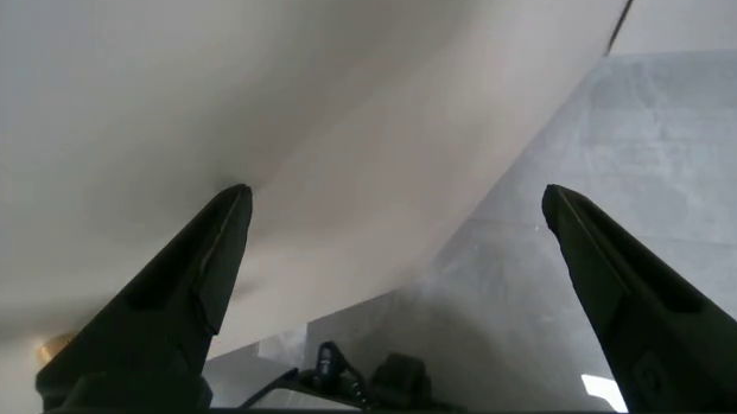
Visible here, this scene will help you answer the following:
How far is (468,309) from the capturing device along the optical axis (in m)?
0.618

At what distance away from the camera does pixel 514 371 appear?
57.9 cm

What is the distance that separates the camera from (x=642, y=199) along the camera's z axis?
0.542 m

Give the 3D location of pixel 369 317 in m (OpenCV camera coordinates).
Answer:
(0.002, 0.194, 0.683)

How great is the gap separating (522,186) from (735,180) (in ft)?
0.859

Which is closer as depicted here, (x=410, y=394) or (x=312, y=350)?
(x=410, y=394)

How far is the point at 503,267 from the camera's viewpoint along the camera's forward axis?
1.985 ft

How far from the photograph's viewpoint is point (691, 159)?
52.3 centimetres

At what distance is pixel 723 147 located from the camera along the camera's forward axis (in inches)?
20.06

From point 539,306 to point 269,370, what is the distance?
50.3cm

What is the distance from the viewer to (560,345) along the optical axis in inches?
21.99

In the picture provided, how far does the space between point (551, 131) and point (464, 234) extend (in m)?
0.211

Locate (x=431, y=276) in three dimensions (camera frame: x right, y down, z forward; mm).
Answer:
(105, 117, 649)

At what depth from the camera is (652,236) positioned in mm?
534

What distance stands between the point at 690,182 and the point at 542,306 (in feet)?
0.858

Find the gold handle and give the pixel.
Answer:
(51, 345)
